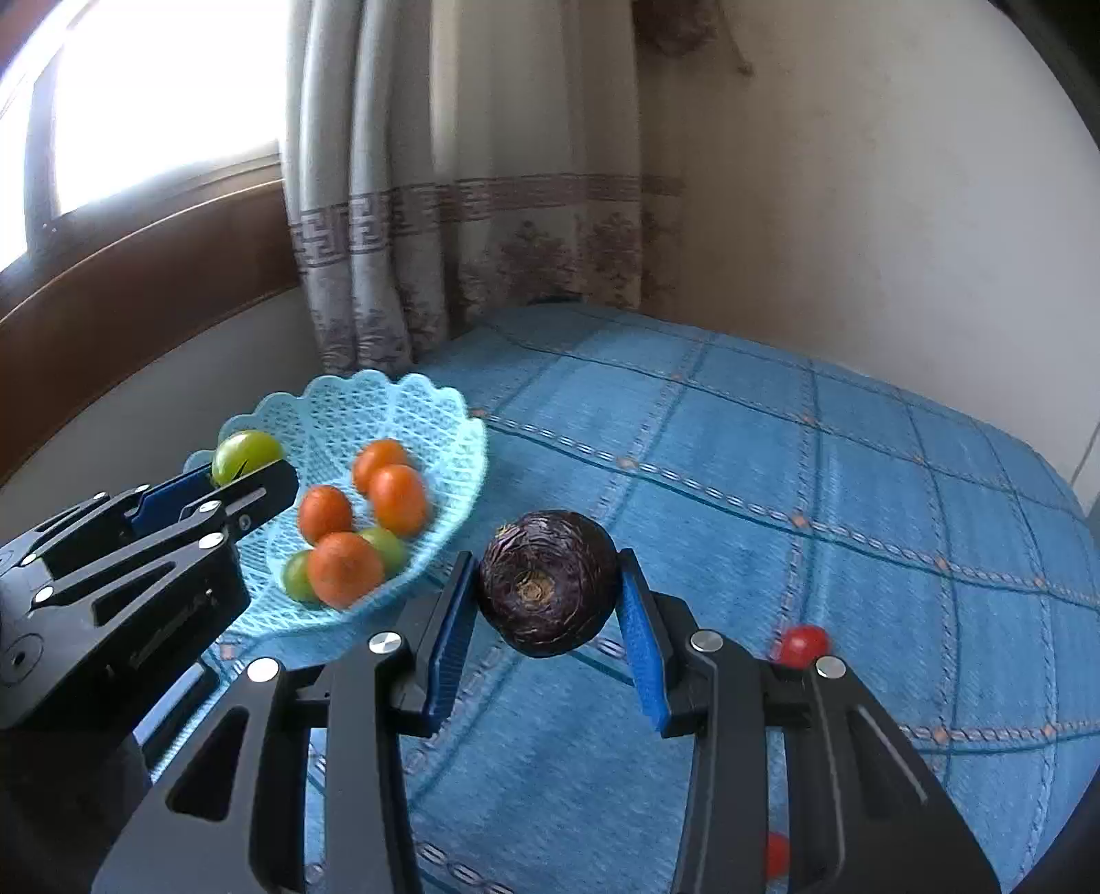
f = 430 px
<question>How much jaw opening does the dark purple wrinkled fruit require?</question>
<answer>3.7cm</answer>
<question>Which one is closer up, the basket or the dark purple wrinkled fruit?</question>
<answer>The dark purple wrinkled fruit is closest.</answer>
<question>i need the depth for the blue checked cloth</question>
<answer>Around 26.1cm.</answer>
